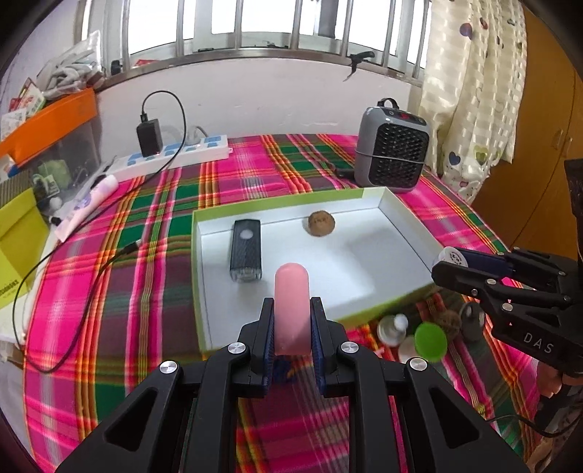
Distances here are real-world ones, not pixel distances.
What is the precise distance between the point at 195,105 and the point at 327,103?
0.337m

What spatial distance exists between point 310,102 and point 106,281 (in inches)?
22.63

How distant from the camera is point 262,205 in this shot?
0.232 metres

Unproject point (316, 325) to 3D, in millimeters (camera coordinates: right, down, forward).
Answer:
(11, 34, 92)

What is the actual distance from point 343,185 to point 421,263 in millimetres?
163

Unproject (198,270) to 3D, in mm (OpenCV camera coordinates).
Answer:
(-80, 20, 182)

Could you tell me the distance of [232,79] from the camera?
0.400 metres

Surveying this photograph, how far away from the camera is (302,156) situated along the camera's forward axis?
396mm

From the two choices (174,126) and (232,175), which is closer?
(232,175)

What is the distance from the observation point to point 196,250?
7.52 inches

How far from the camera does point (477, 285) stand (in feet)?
0.337

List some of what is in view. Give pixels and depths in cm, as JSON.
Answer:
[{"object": "black flashlight", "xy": [246, 254], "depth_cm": 19.2}, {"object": "brown walnut", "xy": [321, 224], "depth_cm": 23.1}, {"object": "green-rimmed white box", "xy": [408, 225], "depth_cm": 24.2}]

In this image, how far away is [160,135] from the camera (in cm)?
33.8

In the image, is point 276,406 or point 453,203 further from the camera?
point 453,203

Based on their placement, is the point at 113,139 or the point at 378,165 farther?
the point at 113,139

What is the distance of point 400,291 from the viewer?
0.200 metres

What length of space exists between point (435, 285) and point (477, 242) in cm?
18.8

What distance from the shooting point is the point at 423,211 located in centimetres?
30.2
